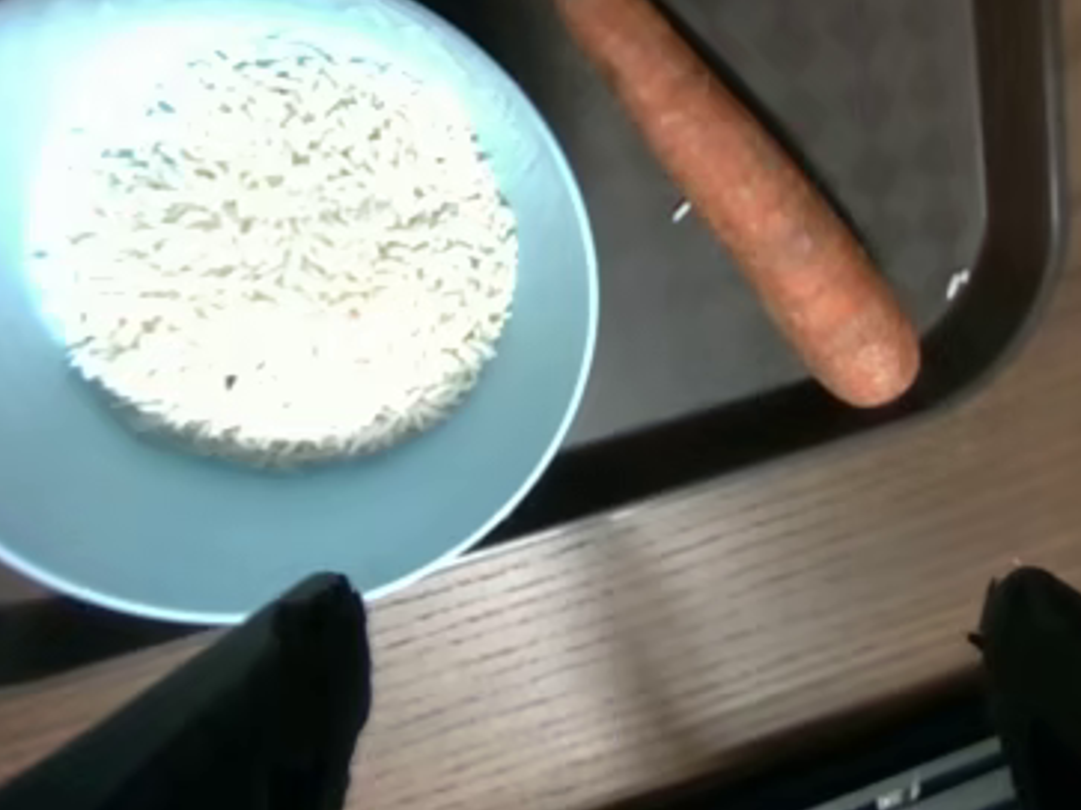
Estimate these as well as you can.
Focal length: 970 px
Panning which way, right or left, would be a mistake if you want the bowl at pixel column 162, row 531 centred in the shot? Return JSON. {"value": "right"}
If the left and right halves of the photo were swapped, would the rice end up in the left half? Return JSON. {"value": "no"}
